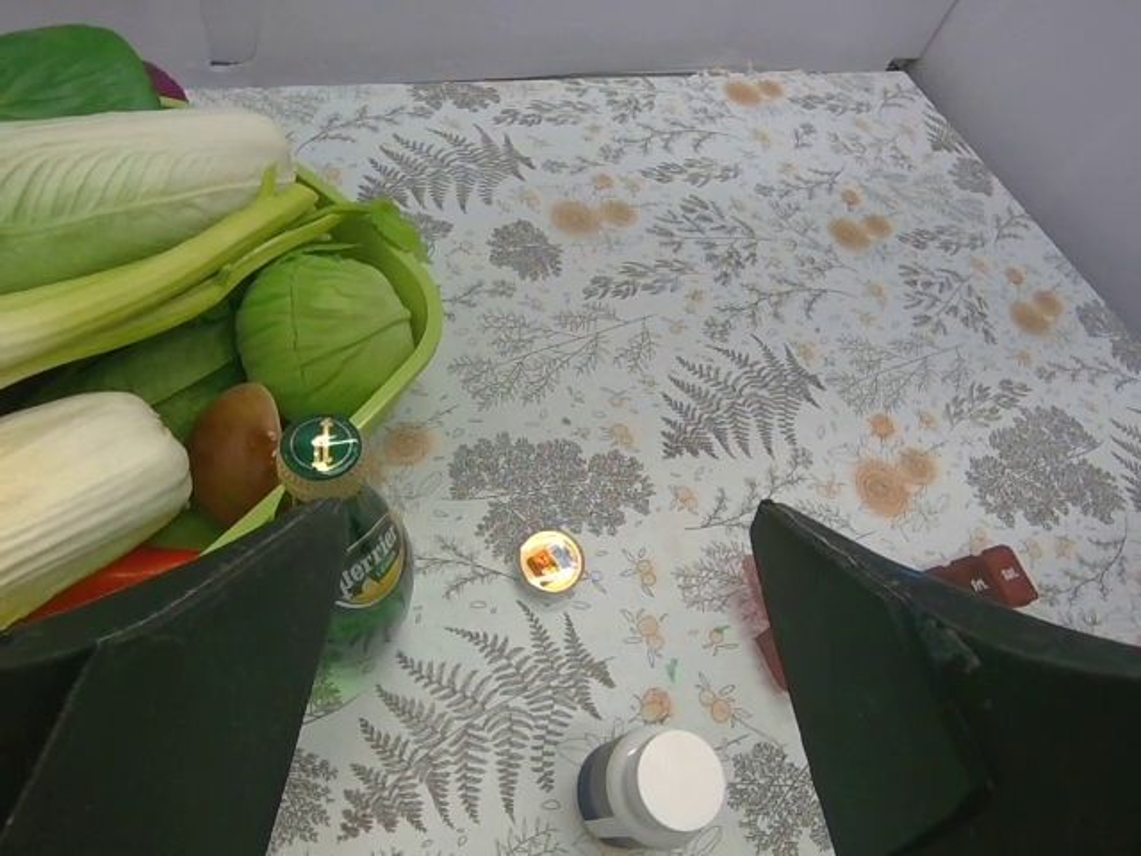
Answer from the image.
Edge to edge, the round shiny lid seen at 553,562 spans 0.036 m.
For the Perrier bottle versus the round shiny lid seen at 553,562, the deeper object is the round shiny lid.
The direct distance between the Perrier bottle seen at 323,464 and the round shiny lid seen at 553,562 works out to 0.209 m.
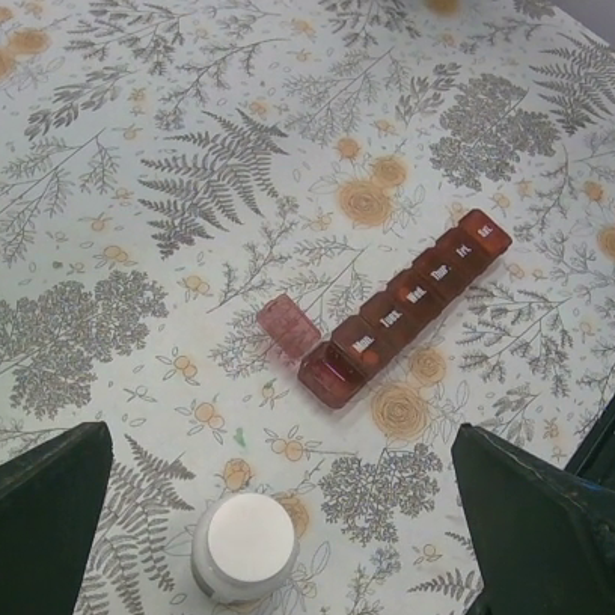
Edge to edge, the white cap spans 0.038 m.
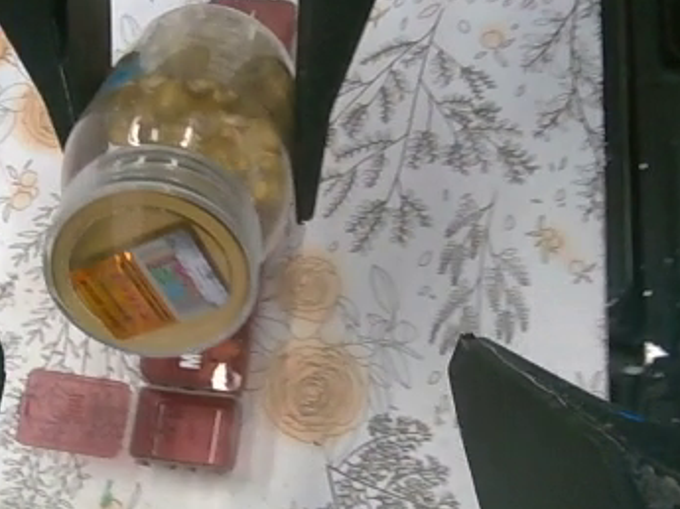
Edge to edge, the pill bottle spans 0.053 m.
